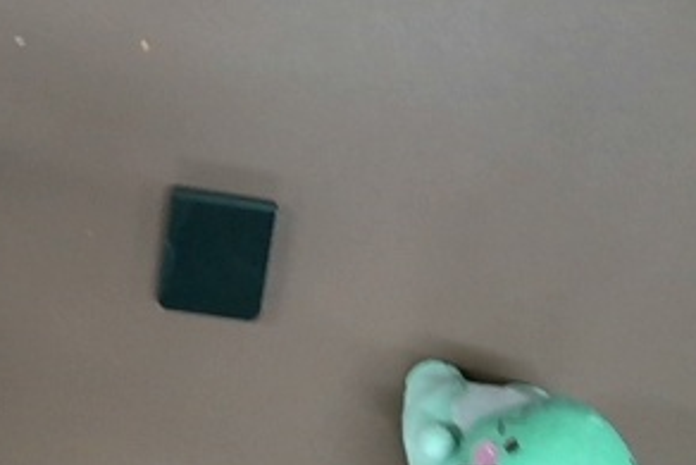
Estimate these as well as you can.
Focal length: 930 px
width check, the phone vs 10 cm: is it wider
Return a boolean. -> false
